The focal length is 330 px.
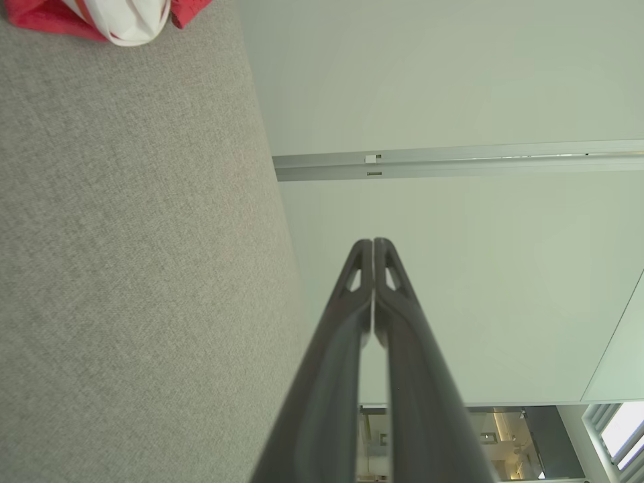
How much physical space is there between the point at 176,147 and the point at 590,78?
0.722 meters

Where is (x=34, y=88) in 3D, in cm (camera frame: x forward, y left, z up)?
(14.2, 11.9, 6.4)

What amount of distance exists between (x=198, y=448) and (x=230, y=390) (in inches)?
2.00

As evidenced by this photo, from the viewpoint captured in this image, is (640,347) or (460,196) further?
(640,347)

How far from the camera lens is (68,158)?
15.9 centimetres

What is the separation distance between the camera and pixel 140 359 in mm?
202

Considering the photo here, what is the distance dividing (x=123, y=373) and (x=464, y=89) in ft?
2.253

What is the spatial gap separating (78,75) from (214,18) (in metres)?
0.161

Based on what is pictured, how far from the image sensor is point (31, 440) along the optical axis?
0.147 meters

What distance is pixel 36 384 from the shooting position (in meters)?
0.149

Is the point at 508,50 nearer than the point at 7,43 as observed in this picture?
No

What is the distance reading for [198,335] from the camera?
0.254 meters

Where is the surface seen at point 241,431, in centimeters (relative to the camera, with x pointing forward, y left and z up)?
(31.5, 7.4, -17.5)

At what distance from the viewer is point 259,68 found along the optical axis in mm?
664

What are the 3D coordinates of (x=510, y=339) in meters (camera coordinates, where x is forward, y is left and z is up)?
(0.956, -0.582, -0.306)

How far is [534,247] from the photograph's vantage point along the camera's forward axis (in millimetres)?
767

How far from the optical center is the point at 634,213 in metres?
0.664

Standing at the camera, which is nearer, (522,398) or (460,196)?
(460,196)

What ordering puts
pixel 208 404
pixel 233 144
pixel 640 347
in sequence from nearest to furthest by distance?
1. pixel 208 404
2. pixel 233 144
3. pixel 640 347

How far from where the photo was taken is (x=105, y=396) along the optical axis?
0.181m

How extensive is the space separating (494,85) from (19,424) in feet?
2.456

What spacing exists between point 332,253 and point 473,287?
407 mm

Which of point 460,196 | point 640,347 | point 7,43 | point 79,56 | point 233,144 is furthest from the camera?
point 640,347
